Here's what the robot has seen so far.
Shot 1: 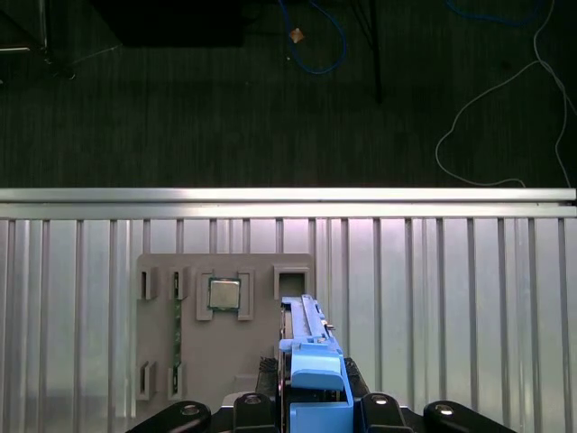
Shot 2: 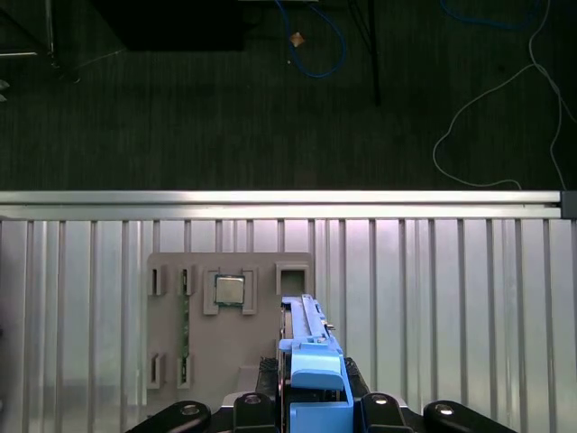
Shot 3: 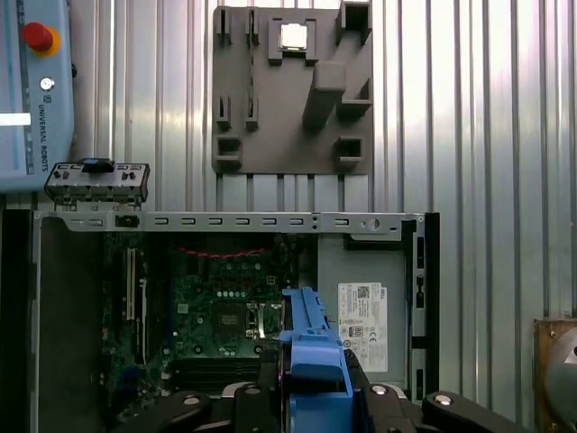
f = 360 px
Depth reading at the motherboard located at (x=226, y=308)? Close to 44.4 cm.
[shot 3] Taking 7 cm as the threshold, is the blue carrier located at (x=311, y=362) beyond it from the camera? Yep
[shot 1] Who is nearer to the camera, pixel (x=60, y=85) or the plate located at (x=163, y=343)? The plate located at (x=163, y=343) is nearer the lens.
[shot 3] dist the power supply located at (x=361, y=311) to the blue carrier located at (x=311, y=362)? My estimate is 19.7 cm.
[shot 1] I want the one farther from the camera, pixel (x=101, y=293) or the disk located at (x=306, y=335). I'd go with pixel (x=101, y=293).
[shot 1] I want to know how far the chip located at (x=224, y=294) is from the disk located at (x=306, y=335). Straight line: 25.5 cm.
